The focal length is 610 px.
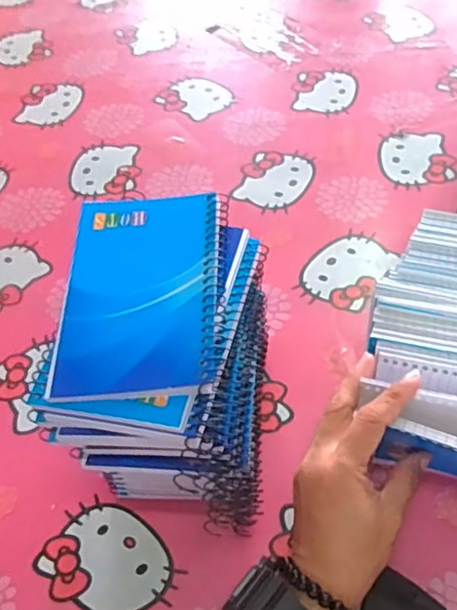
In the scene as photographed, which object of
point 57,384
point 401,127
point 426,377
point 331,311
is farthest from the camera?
point 401,127

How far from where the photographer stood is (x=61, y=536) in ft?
1.372

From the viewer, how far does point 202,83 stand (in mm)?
735

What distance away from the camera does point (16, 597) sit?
40.1 centimetres

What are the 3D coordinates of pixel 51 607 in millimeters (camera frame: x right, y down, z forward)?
(-114, 197, 392)

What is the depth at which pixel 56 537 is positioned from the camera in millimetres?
419

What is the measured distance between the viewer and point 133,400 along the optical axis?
0.976 ft

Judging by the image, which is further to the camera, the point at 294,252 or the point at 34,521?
the point at 294,252

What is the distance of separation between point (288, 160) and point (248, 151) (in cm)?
4.6

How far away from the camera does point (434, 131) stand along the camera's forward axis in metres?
0.623

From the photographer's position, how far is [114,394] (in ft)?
0.971

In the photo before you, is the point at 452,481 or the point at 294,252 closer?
the point at 452,481

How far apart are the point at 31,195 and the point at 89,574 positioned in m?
0.394

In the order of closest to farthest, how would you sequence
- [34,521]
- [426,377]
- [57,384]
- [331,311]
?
1. [57,384]
2. [426,377]
3. [34,521]
4. [331,311]

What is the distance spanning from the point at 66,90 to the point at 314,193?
35.3 cm

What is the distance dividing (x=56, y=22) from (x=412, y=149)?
0.537m

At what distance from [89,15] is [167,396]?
0.739 metres

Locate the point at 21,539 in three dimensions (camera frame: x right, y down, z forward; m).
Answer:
(-0.141, 0.163, 0.423)

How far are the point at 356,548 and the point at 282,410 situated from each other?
0.474ft

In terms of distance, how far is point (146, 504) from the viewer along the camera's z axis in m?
0.426

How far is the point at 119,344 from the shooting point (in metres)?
0.311

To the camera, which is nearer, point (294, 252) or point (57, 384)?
point (57, 384)

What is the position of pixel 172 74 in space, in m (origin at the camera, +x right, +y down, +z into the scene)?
(-0.064, -0.274, 0.751)
